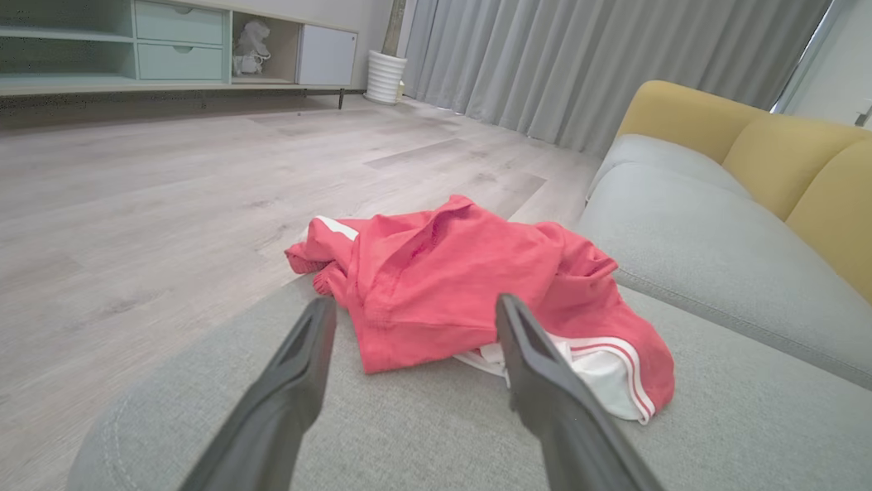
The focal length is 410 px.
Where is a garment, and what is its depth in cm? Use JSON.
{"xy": [418, 268], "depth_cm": 29.5}
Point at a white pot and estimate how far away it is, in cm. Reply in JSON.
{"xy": [385, 65], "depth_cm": 320.3}
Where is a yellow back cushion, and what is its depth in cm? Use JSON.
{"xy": [786, 146], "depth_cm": 154.8}
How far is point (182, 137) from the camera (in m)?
1.67
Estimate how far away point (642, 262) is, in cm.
64.5
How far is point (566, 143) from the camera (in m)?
3.54
